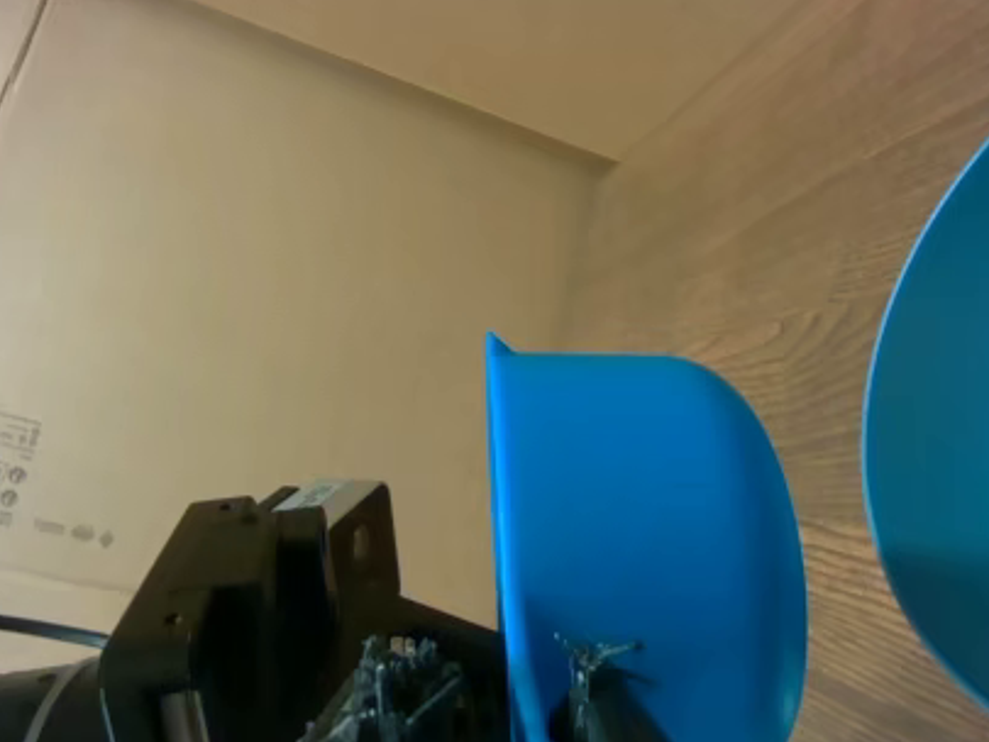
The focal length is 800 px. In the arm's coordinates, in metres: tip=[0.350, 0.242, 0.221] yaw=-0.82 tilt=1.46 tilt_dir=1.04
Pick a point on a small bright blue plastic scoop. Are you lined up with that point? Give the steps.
Small bright blue plastic scoop: pixel (670, 552)
Spot straight below the gripper: right of the image
Offset right in the image ≈ 0.007 m (measured parallel to the ground, though from here the point appears left of the landing spot)
Offset up in the image ≈ 0.022 m
Image right, in the arm's axes = (cos(yaw), sin(yaw)) = (cos(-0.82), sin(-0.82)) = (0.682, -0.731)
Image up, in the arm's axes = (-sin(yaw), cos(yaw)) = (0.731, 0.682)
Move = offset right × image right + offset up × image up = 0.007 × (0.682, -0.731) + 0.022 × (0.731, 0.682) = (0.021, 0.010) m
Target = tip + move = (0.350, 0.242) + (0.021, 0.010) = (0.371, 0.252) m
Length of the move = √(0.021² + 0.010²) = 0.023 m
Lined up (within 0.02 m)? 0.023 ≥ 0.02, so no
